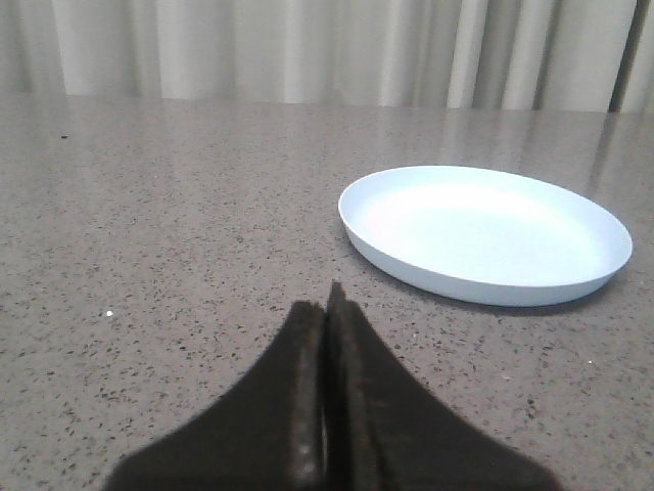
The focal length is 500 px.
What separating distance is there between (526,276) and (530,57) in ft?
1.725

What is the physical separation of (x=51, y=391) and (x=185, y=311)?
0.069m

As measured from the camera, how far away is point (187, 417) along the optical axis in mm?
194

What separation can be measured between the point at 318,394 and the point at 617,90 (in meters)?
0.837

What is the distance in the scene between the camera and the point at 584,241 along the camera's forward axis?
338 mm

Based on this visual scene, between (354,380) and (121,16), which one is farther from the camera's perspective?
(121,16)

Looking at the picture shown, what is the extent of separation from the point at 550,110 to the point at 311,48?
357 millimetres

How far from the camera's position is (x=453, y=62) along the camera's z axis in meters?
0.727

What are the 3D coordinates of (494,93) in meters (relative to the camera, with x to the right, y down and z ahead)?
(0.249, -0.193, 0.755)

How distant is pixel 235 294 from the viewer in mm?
272

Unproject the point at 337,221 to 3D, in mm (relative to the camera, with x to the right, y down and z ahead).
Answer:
(7, -1, 363)

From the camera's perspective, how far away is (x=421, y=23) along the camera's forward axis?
0.710 m

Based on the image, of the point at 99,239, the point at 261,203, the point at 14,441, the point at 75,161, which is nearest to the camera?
the point at 14,441

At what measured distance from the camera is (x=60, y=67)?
71.7cm

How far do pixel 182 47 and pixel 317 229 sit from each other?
467 mm

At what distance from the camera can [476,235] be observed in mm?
348

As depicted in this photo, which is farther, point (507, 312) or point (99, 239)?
point (99, 239)

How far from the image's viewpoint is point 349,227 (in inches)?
11.99

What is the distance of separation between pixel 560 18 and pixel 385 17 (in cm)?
25.3

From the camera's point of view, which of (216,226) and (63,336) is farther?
(216,226)

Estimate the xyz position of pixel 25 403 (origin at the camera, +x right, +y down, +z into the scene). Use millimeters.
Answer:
(-119, 71, 199)

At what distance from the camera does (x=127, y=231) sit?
0.335 meters

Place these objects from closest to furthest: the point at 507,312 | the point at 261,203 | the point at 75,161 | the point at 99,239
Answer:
the point at 507,312 → the point at 99,239 → the point at 261,203 → the point at 75,161
